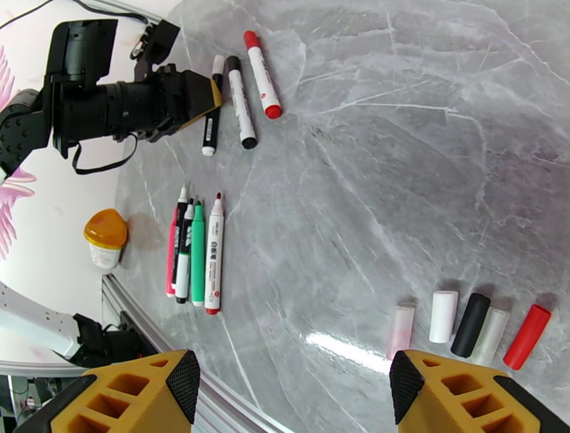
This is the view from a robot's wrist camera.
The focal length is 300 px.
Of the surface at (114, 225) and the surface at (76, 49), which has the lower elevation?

the surface at (114, 225)

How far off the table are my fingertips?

roughly 12.1 cm

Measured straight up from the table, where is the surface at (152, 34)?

roughly 11.9 cm

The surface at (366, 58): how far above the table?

roughly 0.0 cm

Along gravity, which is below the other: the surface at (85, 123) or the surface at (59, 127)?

the surface at (85, 123)

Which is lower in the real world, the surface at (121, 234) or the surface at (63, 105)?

the surface at (121, 234)

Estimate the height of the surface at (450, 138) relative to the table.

roughly 0.0 cm

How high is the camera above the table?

roughly 19.5 cm

